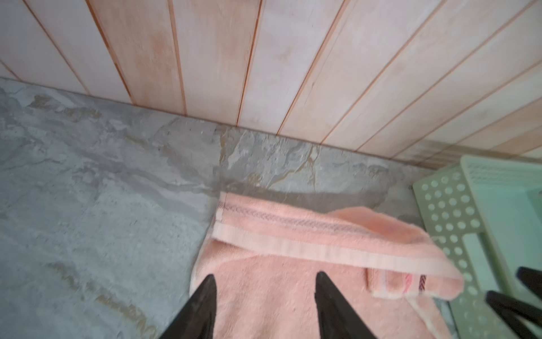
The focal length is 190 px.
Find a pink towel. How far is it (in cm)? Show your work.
Pixel: (270, 244)
Endpoints: (195, 262), (461, 290)
Span in the image = sqrt((461 - 195)^2 + (290 - 262)^2) = 267 px
True span ≈ 30.6 cm
Distance from the camera = focal length * true span / span in the image = 190 * 30.6 / 267 = 21.8 cm
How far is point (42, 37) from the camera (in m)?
0.181
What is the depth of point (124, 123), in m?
0.237
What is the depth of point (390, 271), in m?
0.254
